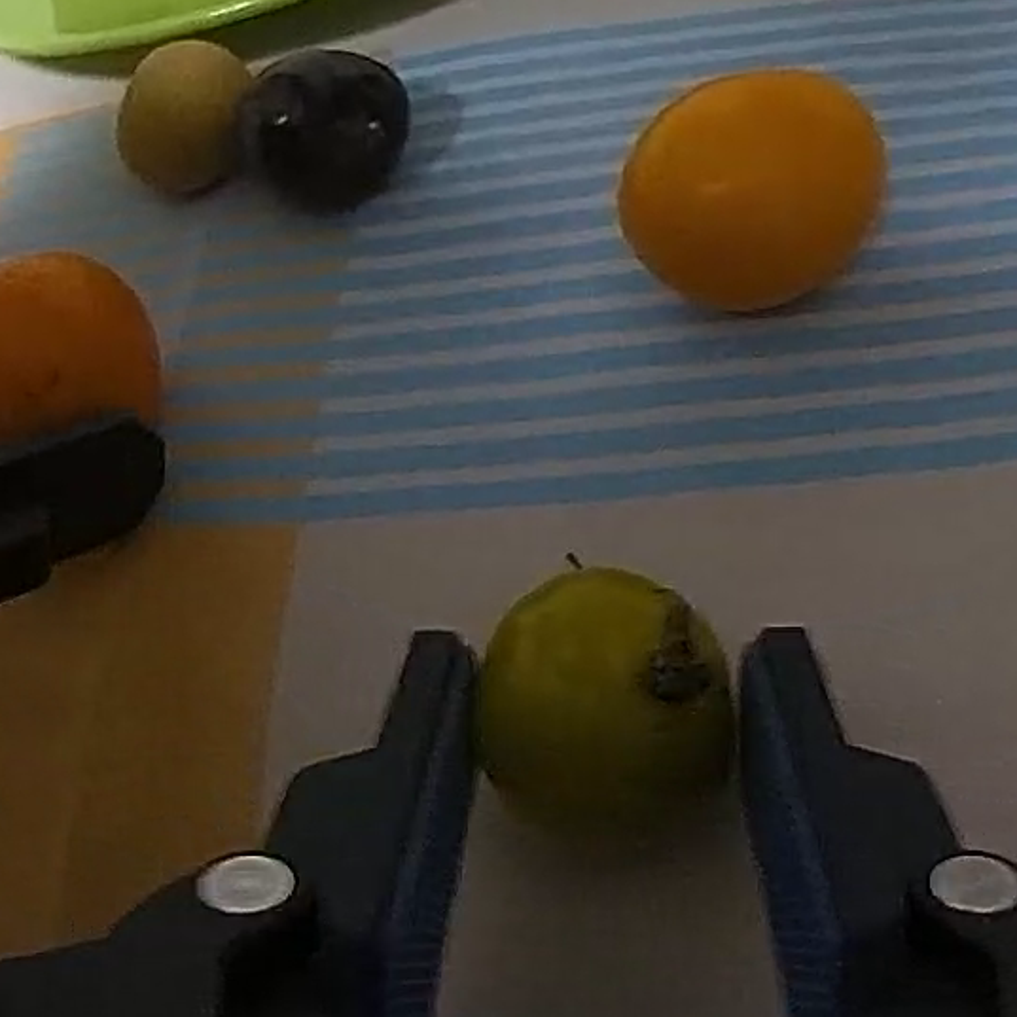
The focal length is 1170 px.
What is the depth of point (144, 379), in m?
0.15
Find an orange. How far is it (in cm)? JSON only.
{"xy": [752, 188], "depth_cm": 14.3}
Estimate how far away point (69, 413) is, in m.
0.14
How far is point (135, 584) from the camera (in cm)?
15.3
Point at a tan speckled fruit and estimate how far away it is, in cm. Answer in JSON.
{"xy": [184, 93], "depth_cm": 18.5}
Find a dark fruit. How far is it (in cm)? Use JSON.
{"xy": [321, 120], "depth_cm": 17.6}
